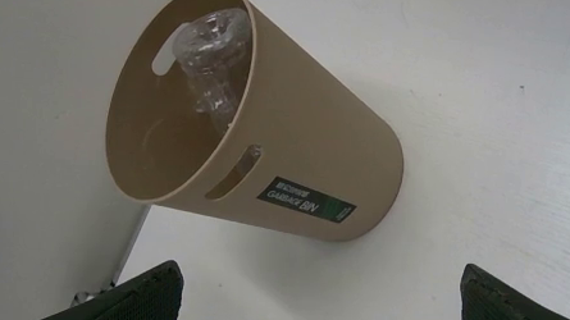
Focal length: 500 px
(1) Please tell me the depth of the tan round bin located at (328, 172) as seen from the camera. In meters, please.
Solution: The camera is 0.443 meters from the tan round bin located at (328, 172).
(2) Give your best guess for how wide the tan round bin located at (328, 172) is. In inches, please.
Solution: Somewhere near 6.5 inches.
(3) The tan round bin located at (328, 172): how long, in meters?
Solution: 0.280 meters.
